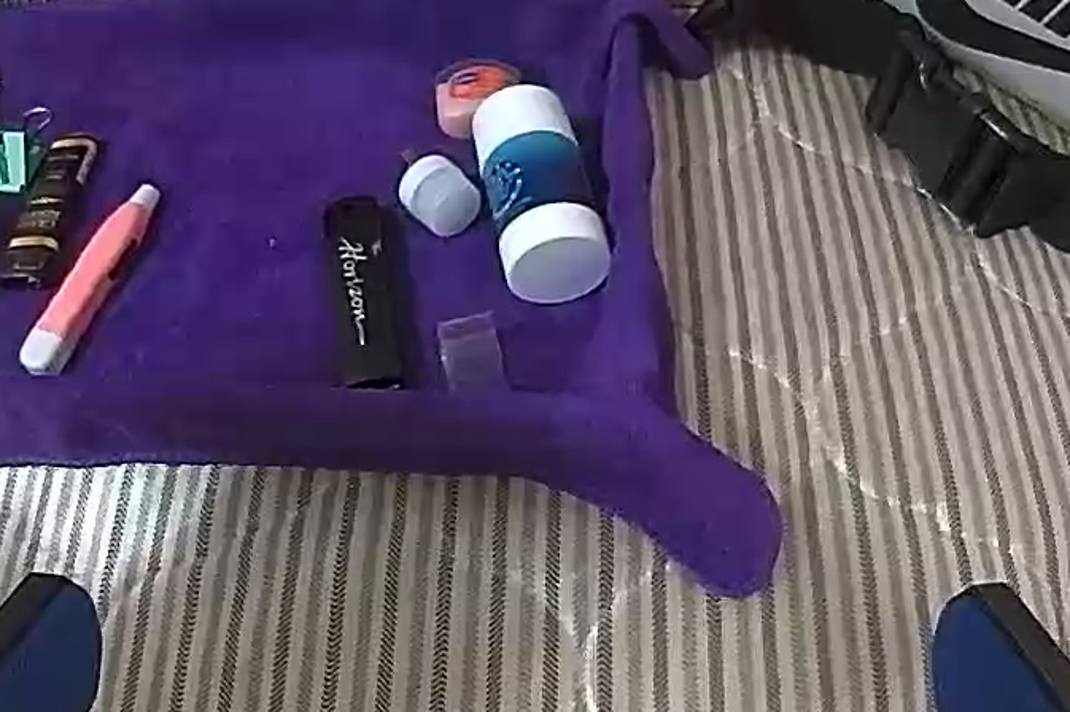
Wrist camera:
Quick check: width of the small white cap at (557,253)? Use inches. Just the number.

1.4

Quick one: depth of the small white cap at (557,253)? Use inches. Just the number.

12.3

